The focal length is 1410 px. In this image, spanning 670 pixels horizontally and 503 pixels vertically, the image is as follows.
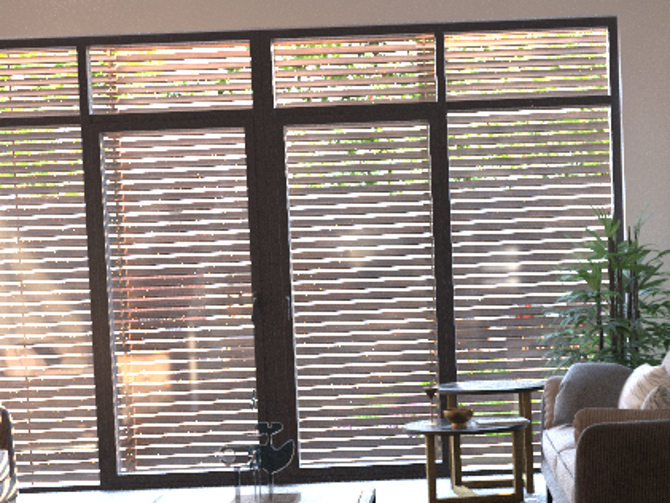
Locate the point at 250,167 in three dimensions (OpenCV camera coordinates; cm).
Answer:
(-53, -53, 917)

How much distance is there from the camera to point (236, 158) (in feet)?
30.4

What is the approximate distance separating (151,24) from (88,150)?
2.95 ft

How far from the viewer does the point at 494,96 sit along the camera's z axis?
9.13m

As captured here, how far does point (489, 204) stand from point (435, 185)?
0.38 m

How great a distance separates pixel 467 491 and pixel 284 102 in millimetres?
2827

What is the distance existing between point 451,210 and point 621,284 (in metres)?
1.41

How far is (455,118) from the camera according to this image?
9.15 meters

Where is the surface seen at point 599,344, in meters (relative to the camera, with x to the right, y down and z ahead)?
(1.57, 0.55, 8.26)

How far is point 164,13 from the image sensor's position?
9132 mm

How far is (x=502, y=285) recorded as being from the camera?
910 cm

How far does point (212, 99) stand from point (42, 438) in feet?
8.10

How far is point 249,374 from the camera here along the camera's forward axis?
363 inches

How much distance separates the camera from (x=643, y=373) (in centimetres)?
705

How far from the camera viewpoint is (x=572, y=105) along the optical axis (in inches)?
356

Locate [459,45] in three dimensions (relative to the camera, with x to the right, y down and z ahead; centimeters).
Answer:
(80, -132, 915)

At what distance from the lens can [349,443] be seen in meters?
9.17

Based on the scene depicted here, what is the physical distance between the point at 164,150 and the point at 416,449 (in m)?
2.53
